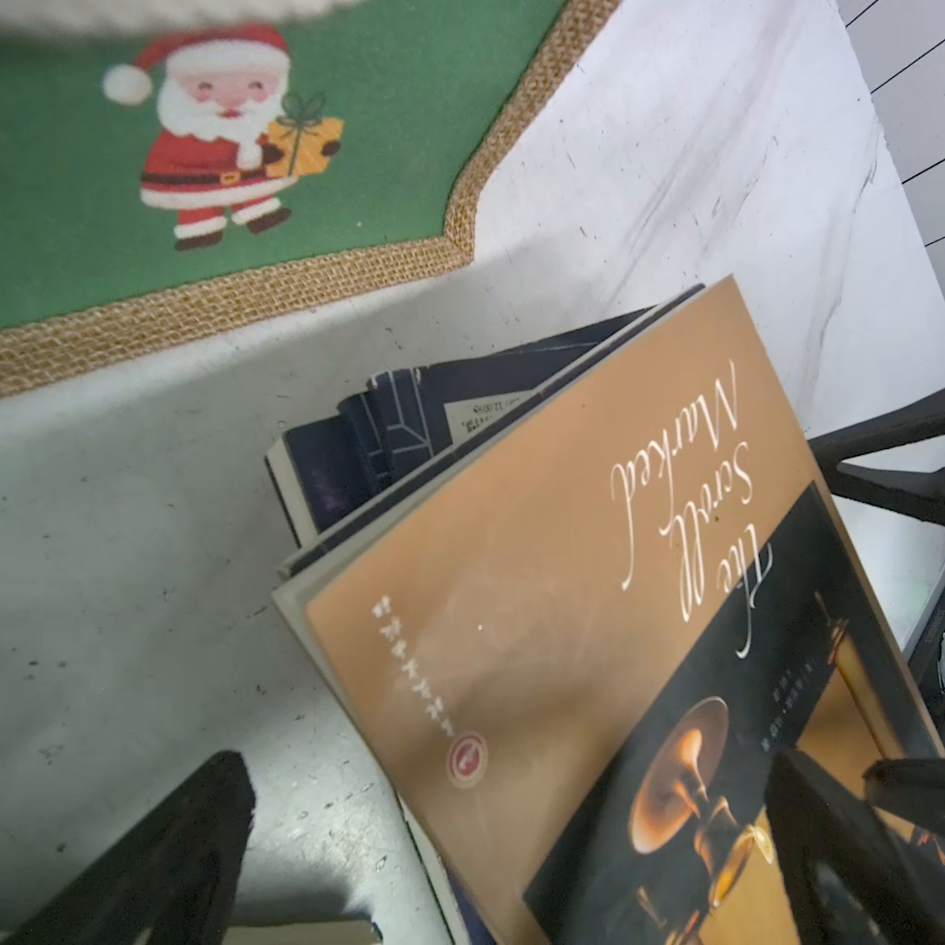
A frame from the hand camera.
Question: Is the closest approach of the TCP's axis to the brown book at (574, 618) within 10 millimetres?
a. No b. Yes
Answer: a. No

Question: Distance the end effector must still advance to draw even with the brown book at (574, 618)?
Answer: 1.9 centimetres

